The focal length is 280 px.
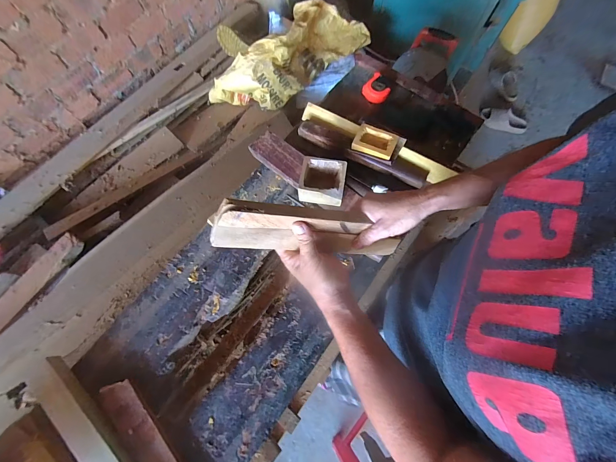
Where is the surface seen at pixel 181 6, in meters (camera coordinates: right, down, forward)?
(-0.564, -0.998, 1.239)

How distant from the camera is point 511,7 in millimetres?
1373

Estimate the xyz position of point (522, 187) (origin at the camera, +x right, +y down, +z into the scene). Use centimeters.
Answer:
(18.4, -3.7, 23.9)

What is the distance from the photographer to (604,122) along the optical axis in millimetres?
203

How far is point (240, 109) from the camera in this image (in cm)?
133.1

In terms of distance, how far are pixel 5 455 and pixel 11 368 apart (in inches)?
16.42

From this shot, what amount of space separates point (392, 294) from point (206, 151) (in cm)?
114.3

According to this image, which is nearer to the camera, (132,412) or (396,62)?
(132,412)

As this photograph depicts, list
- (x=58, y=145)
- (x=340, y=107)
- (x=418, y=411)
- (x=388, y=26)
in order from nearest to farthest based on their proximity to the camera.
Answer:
(x=418, y=411) → (x=340, y=107) → (x=58, y=145) → (x=388, y=26)

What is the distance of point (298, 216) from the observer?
1.086ft

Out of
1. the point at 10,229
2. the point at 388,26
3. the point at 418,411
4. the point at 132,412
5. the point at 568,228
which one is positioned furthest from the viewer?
the point at 388,26

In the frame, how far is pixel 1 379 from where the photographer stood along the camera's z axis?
2.540 feet

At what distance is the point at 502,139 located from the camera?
1.612 meters

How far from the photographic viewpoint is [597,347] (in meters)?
0.153

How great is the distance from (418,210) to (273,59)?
1.087 meters

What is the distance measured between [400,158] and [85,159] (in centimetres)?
116.8

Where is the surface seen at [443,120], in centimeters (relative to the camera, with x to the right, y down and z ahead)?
(36.5, -29.8, 74.9)

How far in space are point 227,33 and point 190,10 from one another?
18.8 centimetres

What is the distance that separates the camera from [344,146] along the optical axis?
2.265 ft

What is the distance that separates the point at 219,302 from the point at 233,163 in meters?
0.621

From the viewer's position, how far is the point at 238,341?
772 mm

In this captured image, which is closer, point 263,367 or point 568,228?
point 568,228

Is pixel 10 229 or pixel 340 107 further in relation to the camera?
pixel 10 229
